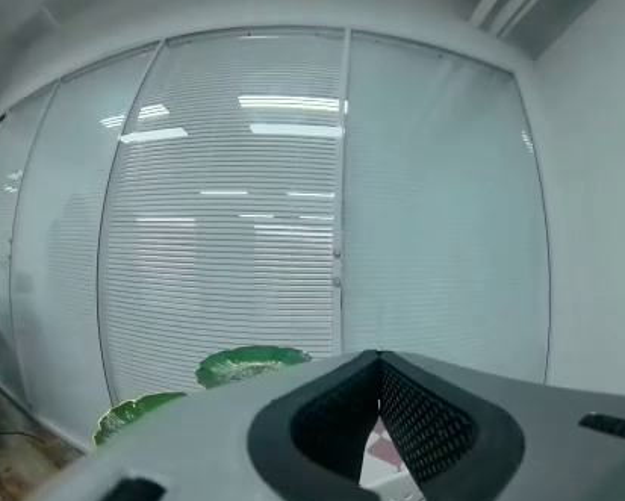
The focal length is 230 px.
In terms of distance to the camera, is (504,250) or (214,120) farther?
(214,120)

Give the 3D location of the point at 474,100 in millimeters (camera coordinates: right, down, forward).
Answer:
(785, -790, 836)

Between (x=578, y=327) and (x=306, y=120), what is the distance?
1.616m

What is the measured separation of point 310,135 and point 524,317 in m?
1.265

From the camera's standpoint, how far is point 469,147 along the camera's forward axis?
82.1cm

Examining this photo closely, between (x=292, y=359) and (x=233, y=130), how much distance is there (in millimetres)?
914

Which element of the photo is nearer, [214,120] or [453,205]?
[453,205]

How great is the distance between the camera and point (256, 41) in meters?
0.947

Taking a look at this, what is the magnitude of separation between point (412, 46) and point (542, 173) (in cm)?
100.7

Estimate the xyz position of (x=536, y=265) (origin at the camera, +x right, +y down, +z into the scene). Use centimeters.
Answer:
(104.8, 8.7, 75.1)

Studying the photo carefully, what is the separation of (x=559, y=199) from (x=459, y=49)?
1052 millimetres

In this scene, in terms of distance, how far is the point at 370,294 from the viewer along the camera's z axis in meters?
0.817

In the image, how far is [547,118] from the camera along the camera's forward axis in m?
0.781

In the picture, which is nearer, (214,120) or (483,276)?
(483,276)

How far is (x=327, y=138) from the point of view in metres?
0.873

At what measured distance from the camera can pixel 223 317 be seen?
857 mm

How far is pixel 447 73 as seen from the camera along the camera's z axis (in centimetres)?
85.9

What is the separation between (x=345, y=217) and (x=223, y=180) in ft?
1.648

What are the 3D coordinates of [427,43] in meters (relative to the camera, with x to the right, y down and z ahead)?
(0.547, -1.147, 0.860)

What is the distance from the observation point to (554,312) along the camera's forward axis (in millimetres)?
712

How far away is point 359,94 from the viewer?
34.64 inches
